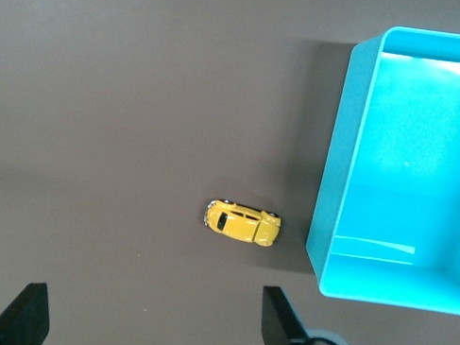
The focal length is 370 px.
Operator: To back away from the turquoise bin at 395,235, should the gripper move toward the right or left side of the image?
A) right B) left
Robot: B)
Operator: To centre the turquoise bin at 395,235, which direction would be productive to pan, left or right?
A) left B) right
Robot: B)
